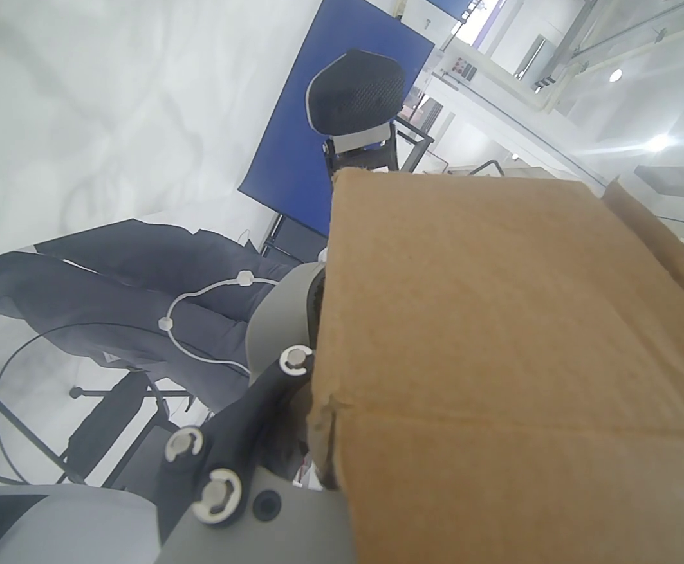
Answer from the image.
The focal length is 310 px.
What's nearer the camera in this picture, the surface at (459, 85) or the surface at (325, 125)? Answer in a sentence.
Measured from the camera, the closer of the surface at (459, 85) and the surface at (325, 125) is the surface at (325, 125).
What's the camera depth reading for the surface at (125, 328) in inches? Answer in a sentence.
In this image, the depth of the surface at (125, 328) is roughly 27.4 inches.
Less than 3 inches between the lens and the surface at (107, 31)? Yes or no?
no
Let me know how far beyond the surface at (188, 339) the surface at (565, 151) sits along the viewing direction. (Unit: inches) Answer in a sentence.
Subtracting the depth of the surface at (188, 339) from that of the surface at (565, 151) gives 170.4 inches.
